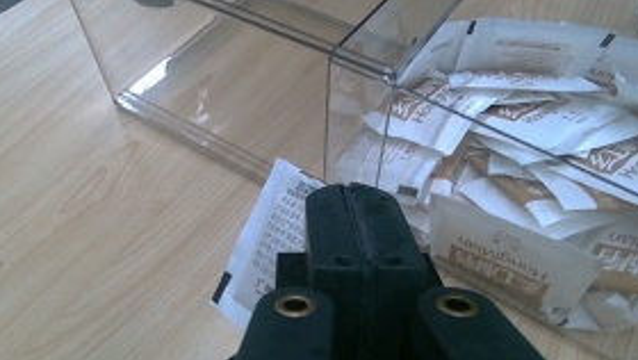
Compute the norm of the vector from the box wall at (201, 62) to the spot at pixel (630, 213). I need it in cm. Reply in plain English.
Measured in 3D, the distance from the box wall at (201, 62) to the spot at pixel (630, 213) is 19.1 centimetres.
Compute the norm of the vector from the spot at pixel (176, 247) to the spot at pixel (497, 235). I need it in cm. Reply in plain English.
Measured in 3D, the distance from the spot at pixel (176, 247) to the spot at pixel (497, 235) is 15.4 centimetres.
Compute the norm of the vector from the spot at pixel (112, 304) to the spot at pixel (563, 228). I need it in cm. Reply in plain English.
Measured in 3D, the distance from the spot at pixel (112, 304) to the spot at pixel (563, 228) is 20.3 centimetres.
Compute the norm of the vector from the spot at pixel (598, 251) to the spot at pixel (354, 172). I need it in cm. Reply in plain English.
Measured in 3D, the distance from the spot at pixel (598, 251) to the spot at pixel (354, 172) is 10.9 centimetres.
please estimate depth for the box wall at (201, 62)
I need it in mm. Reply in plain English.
The box wall at (201, 62) is at a depth of 227 millimetres.
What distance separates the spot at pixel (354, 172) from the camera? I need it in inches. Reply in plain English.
Measured from the camera, the spot at pixel (354, 172) is 9.3 inches away.
